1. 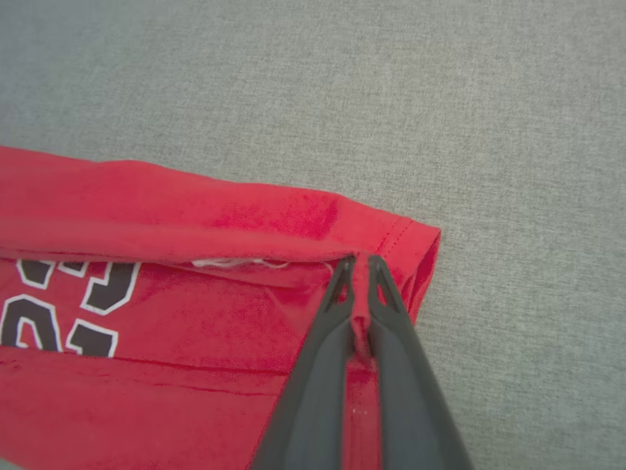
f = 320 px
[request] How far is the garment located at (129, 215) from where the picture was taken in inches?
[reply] 6.6 in
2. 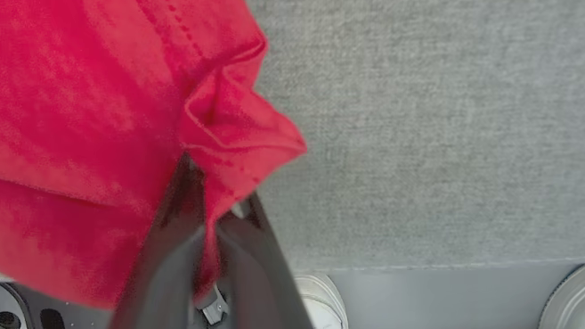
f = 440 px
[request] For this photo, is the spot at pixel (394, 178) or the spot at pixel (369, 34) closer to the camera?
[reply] the spot at pixel (369, 34)
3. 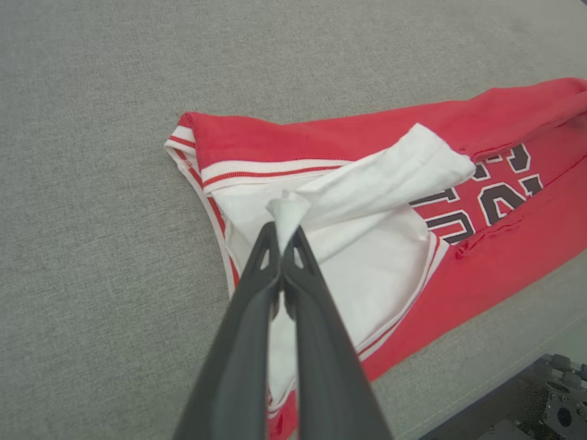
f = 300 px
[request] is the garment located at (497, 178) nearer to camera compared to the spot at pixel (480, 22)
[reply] yep
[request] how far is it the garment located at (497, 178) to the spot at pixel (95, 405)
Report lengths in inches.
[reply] 12.7 in
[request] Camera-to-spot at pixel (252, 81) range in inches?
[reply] 9.0 in
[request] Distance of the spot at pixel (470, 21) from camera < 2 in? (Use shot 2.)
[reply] nope
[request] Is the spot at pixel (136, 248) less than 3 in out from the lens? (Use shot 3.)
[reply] nope
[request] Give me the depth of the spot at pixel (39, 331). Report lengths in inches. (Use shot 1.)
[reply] 6.8 in
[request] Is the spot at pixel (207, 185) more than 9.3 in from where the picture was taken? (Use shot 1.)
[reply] nope
